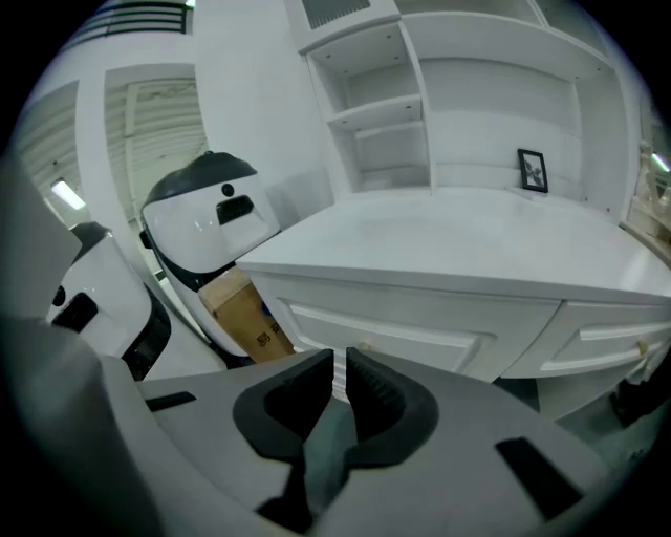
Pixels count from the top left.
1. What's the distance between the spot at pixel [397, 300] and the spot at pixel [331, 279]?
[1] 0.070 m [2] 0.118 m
1
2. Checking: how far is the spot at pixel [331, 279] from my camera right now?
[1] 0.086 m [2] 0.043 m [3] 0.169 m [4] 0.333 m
3
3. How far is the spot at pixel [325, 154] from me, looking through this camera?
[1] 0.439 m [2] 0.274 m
1
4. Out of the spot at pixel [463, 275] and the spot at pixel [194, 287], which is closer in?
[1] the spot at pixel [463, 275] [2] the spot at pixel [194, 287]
1
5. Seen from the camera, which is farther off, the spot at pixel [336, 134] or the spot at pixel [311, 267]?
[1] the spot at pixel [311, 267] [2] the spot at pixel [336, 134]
2
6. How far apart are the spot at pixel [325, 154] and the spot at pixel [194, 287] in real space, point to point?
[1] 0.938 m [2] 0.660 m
2
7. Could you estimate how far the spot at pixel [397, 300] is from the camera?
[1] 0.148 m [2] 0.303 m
1
